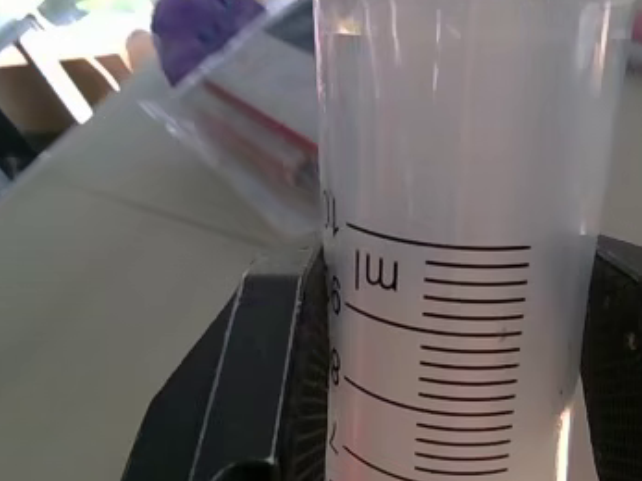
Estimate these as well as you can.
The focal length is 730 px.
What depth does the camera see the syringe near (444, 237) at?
3.0 inches.
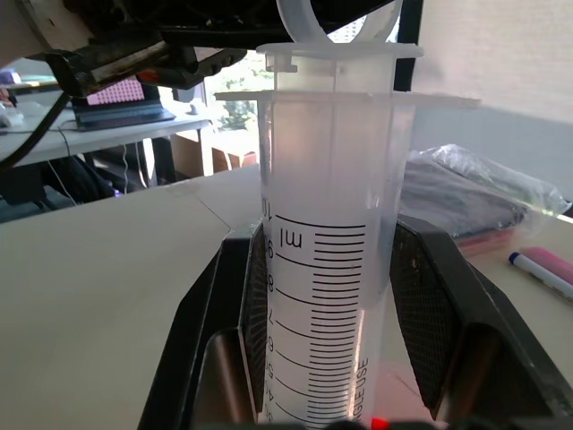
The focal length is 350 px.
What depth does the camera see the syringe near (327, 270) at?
3.3 inches.
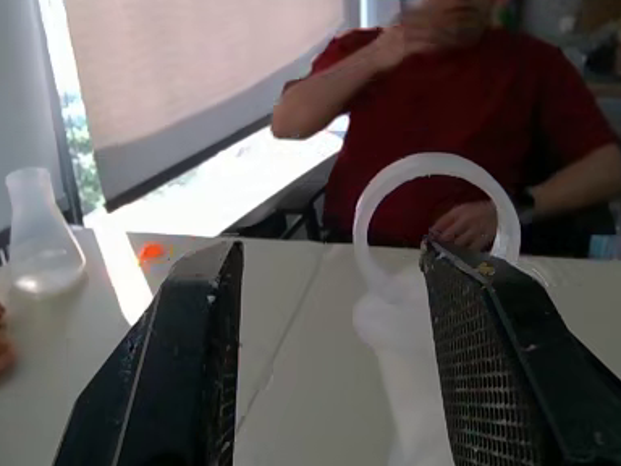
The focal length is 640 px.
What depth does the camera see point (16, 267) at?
27.9 inches.
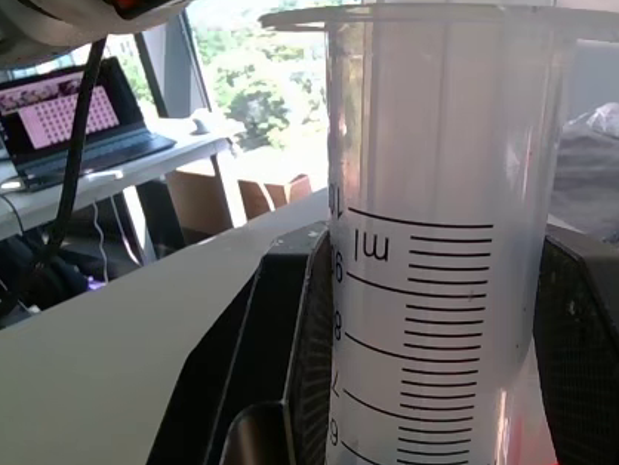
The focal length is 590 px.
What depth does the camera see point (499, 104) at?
2.9 inches.
